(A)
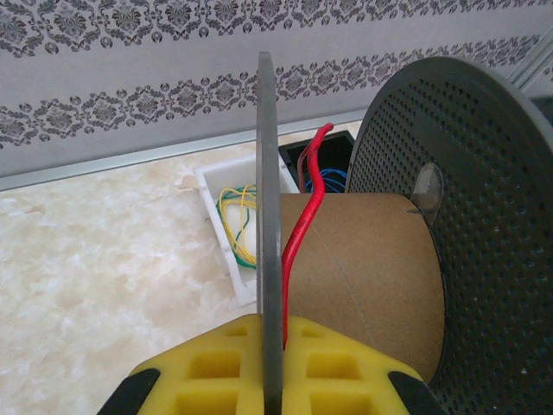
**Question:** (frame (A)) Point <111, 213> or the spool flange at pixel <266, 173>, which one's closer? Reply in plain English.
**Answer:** For the spool flange at pixel <266, 173> versus point <111, 213>, closer to the camera is the spool flange at pixel <266, 173>.

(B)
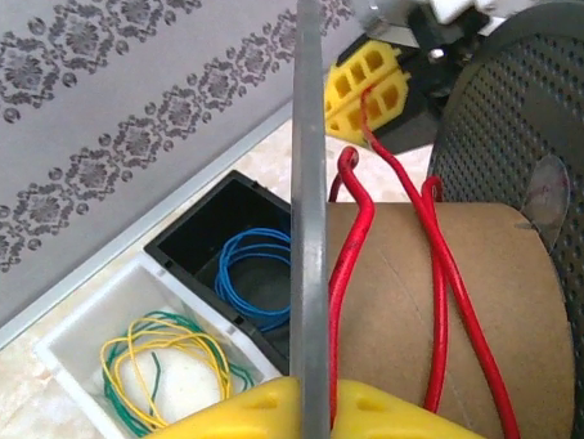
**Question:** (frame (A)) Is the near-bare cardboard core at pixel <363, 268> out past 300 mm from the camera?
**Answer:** no

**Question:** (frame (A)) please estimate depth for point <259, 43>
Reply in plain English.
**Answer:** From the lens, point <259, 43> is about 484 mm away.

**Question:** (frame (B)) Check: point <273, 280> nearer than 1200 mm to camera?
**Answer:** yes

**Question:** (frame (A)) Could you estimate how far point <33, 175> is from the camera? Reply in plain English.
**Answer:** From the lens, point <33, 175> is about 519 mm away.

